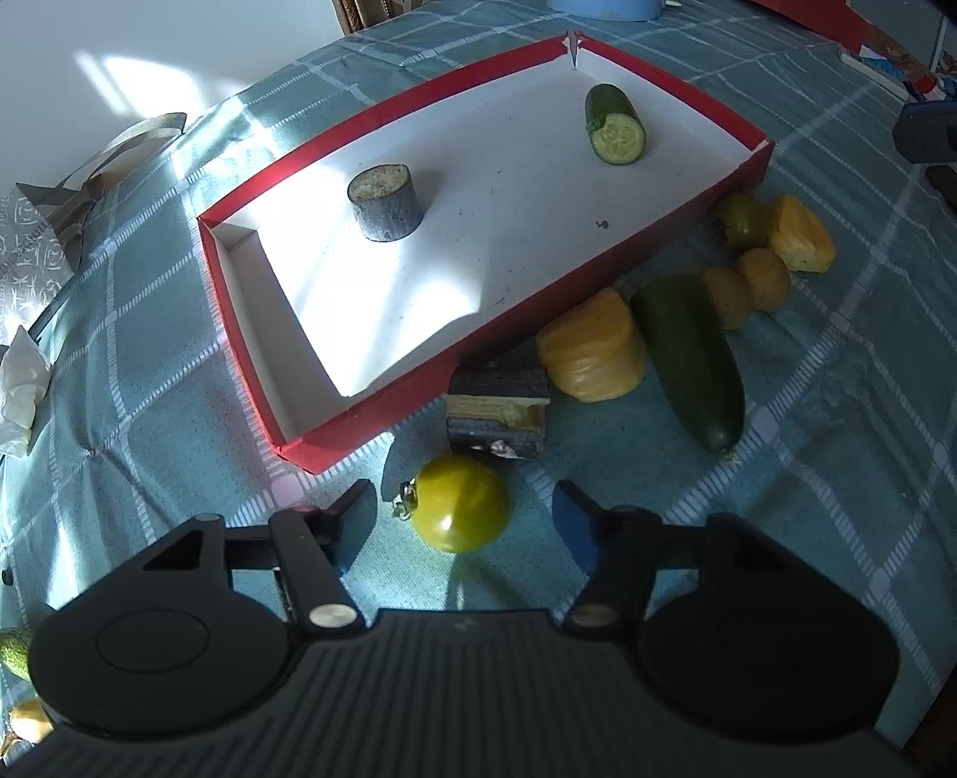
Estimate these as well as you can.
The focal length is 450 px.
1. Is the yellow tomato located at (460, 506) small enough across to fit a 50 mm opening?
Yes
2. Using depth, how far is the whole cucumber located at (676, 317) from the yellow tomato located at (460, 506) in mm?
109 mm
